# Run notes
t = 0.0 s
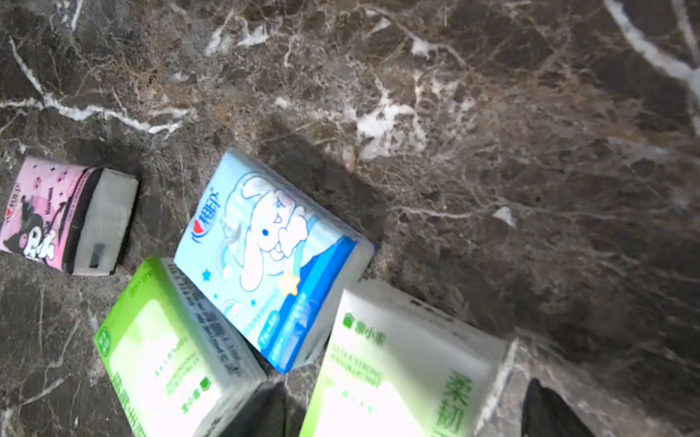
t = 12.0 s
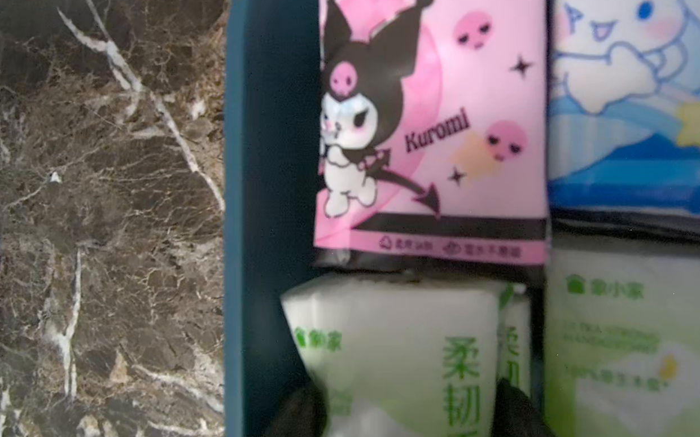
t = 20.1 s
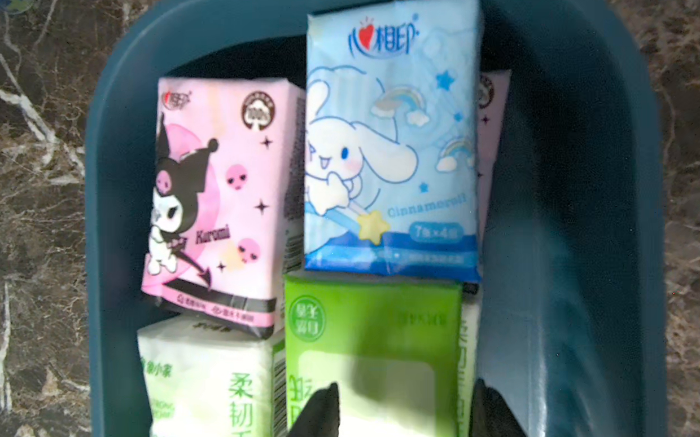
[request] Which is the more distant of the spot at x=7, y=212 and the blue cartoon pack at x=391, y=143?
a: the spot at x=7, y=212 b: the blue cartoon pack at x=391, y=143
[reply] a
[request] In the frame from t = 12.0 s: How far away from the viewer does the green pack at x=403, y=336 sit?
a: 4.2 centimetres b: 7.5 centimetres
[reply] b
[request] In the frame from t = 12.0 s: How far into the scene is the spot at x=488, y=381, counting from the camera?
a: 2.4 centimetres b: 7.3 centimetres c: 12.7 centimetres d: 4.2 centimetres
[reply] b
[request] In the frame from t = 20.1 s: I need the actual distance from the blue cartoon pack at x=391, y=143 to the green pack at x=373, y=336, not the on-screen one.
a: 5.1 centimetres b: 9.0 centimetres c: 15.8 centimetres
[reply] a
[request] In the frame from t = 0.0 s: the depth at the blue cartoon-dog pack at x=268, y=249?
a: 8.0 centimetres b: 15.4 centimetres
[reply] b
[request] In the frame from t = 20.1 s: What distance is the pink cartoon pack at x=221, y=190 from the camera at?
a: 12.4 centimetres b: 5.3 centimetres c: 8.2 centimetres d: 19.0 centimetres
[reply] a
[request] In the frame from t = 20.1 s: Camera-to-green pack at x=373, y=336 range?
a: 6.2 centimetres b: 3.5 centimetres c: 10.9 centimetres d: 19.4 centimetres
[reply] c
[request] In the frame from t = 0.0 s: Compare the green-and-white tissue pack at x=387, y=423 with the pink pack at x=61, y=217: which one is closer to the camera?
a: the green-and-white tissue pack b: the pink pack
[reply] a
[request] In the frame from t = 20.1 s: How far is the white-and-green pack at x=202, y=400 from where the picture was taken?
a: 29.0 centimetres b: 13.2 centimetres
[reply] b
